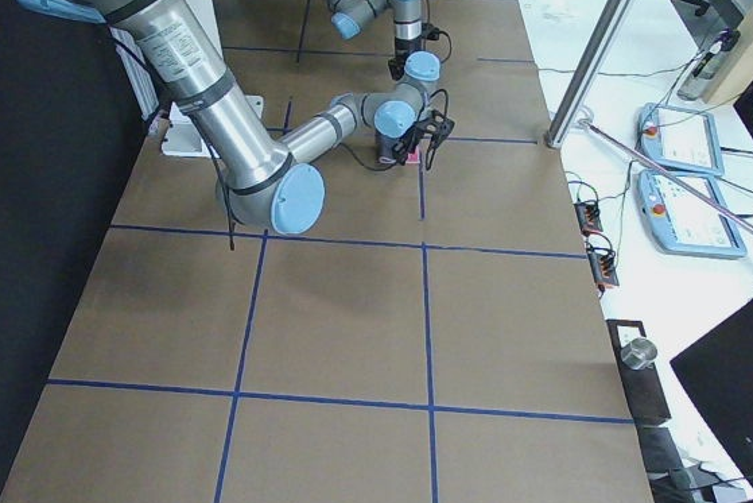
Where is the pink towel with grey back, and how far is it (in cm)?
(415, 157), 139.7 cm
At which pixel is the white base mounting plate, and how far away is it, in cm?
(178, 138), 142.4 cm
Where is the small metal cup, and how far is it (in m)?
(640, 353), 1.079 m
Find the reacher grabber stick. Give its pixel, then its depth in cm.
(585, 116), 164.9 cm
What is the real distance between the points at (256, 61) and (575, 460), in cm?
146.2
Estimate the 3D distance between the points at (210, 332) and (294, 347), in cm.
19.0
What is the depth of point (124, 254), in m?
1.22
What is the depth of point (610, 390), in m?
1.03
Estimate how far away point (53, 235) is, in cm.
117.9
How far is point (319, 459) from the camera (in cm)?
95.1
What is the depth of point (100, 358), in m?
1.06
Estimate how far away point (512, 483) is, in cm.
92.5
